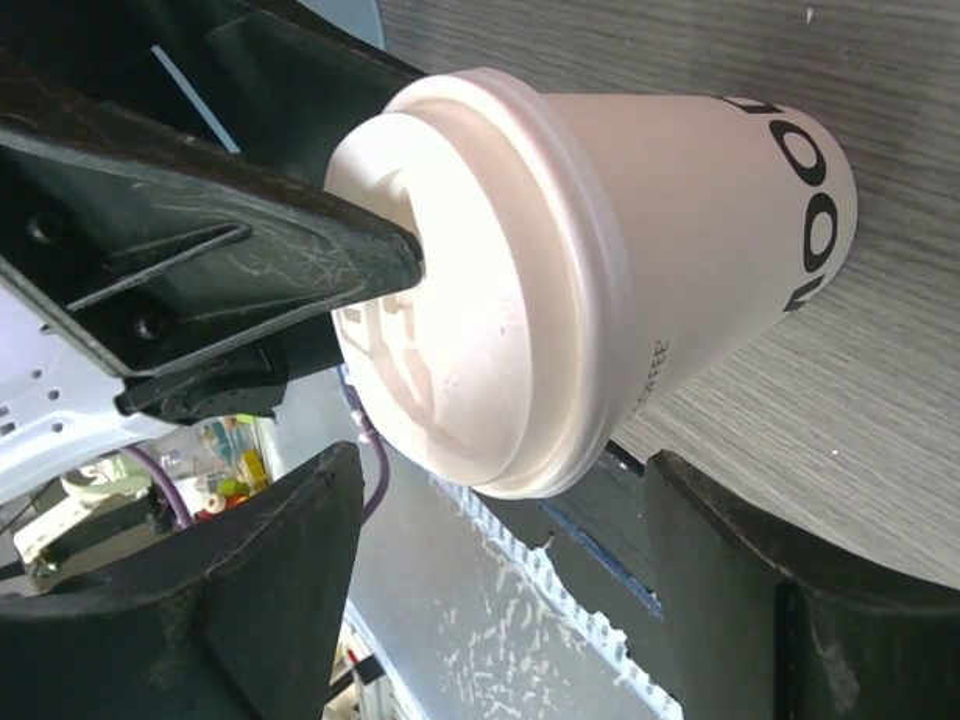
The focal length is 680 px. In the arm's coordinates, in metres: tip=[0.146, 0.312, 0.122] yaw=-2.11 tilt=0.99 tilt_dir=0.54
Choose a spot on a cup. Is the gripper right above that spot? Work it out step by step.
Cup: at (631, 222)
Where the gripper would land: (501, 464)
Offset right in the image ≈ 0.018 m
Offset up in the image ≈ 0.055 m
Image right, in the arm's axes = (cos(yaw), sin(yaw)) = (cos(-2.11), sin(-2.11)) = (-0.513, -0.858)
Image up, in the arm's axes = (-sin(yaw), cos(yaw)) = (0.858, -0.513)
Move = offset right × image right + offset up × image up = 0.018 × (-0.513, -0.858) + 0.055 × (0.858, -0.513) = (0.038, -0.044) m
Goal = tip + move = (0.146, 0.312) + (0.038, -0.044) = (0.184, 0.268) m
Length of the move = √(0.038² + (-0.044)²) = 0.058 m
Lined up (within 0.02 m)? 0.058 ≥ 0.02, so no
